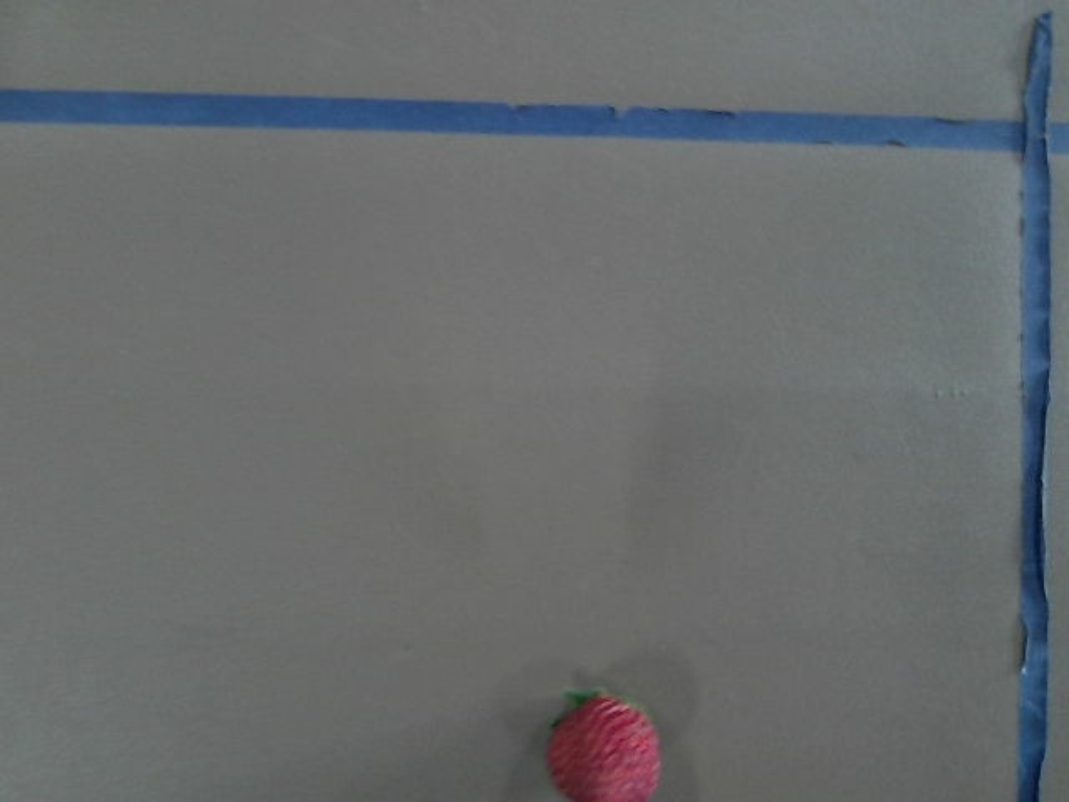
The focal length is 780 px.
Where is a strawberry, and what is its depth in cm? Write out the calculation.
Position in the image: (603, 744)
Endpoints: (550, 746), (658, 746)
Span in the image = 658 − 550 = 108 px
Actual span ≈ 3.0 cm
Distance from the camera = focal length × actual span ÷ span in the image = 780 × 3.0 ÷ 108 = 21.7 cm
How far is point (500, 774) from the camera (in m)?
0.233
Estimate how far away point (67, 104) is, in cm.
22.6
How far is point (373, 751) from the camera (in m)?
0.231
